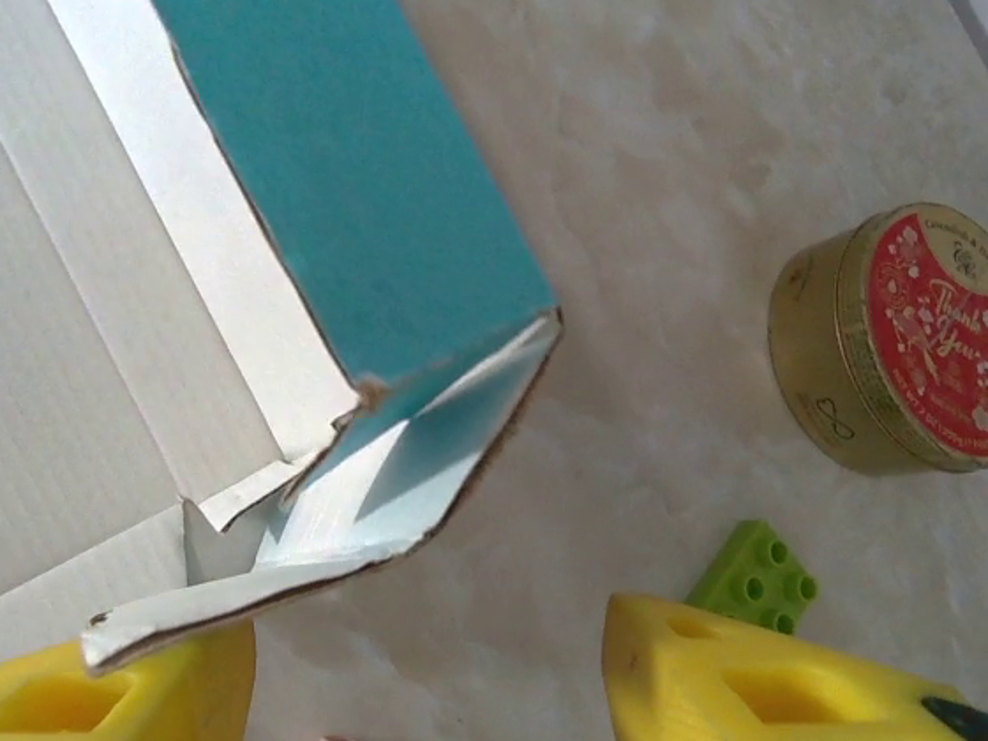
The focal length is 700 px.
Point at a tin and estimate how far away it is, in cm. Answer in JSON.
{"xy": [849, 380], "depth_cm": 23.4}
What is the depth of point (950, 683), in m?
0.260
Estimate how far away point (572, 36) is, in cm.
26.0
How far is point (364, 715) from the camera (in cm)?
18.2
